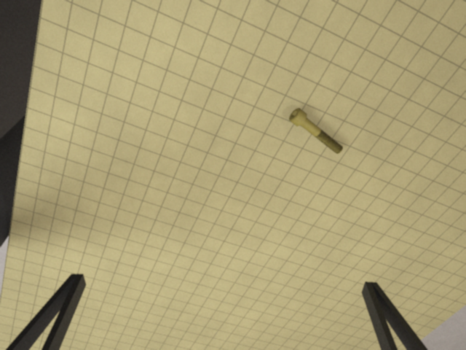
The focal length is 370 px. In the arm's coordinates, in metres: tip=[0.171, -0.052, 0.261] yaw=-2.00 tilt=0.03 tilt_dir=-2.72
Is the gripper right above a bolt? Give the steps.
Bolt: pixel (314, 130)
Where the gripper would land: (226, 38)
Error right in the picture ≈ 0.088 m
Error up in the picture ≈ -0.082 m
Picture right, in the arm's axes = (cos(yaw), sin(yaw)) = (cos(-2.00), sin(-2.00)) = (-0.416, -0.909)
Picture up, in the arm's axes = (-sin(yaw), cos(yaw)) = (0.909, -0.416)
Move = error right × picture right + error up × picture up = 0.088 × (-0.416, -0.909) + (-0.082) × (0.909, -0.416) = (-0.111, -0.046) m
New position = tip + move = (0.171, -0.052) + (-0.111, -0.046) = (0.060, -0.098) m
Length of the move = √((-0.111)² + (-0.046)²) = 0.120 m
Lined up (within 0.02 m)? 0.120 ≥ 0.02, so no
